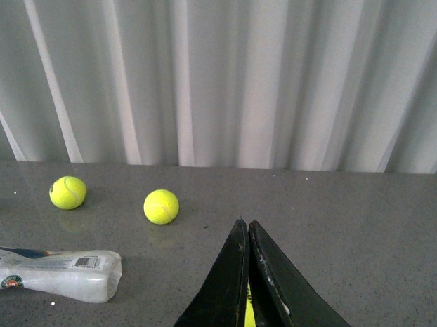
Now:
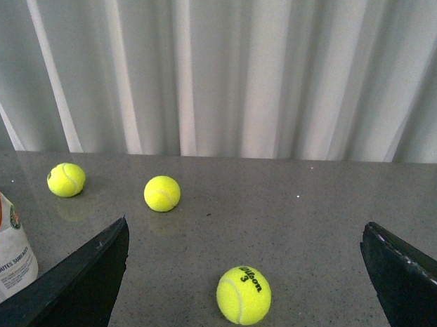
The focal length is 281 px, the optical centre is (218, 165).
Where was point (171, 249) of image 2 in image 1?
[170, 262]
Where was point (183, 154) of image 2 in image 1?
[181, 164]
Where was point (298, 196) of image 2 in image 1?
[292, 207]
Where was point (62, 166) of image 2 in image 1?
[64, 180]
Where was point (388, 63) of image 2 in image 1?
[381, 78]
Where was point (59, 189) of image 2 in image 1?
[61, 202]
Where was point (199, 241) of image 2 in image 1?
[197, 253]
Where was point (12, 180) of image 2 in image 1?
[15, 192]
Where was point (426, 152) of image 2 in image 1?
[418, 162]
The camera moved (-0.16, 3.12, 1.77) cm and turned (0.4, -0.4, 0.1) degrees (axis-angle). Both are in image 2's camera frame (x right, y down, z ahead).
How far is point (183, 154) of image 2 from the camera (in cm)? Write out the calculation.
Same point in image 1: (181, 164)
Lens distortion: small
Without the rotation = (181, 164) rotated by (-0.4, 0.4, -0.1) degrees = (183, 166)
Shift in y = 166 - 154 = 12 px
Pixels from centre = 166 - 165 = 1 px
Depth = (focal length × move down - pixels from centre × move ahead) / shift = (281 × 3.12 - 1 × 1.77) / 12 = (876.72 - 1.77) / 12 = 874.95 / 12 = 72.9 cm
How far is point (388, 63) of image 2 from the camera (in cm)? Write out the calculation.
Same point in image 1: (381, 78)
Lens distortion: small
Without the rotation = (381, 78) rotated by (-0.4, 0.4, -0.1) degrees = (383, 80)
Shift in y = 80 - 63 = 17 px
Pixels from centre = 80 - 165 = -85 px
Depth = (focal length × move down - pixels from centre × move ahead) / shift = (281 × 3.12 - (-85) × 1.77) / 17 = (876.72 - (-150.45)) / 17 = 1027.17 / 17 = 60.4 cm
